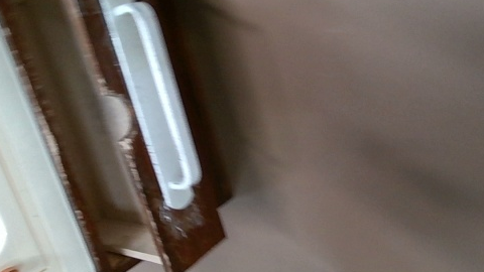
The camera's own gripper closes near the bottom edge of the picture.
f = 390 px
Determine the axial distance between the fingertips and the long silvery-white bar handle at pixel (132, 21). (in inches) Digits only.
7.5

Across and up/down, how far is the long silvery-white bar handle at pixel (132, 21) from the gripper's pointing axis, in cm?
left by 8.7, up by 12.1

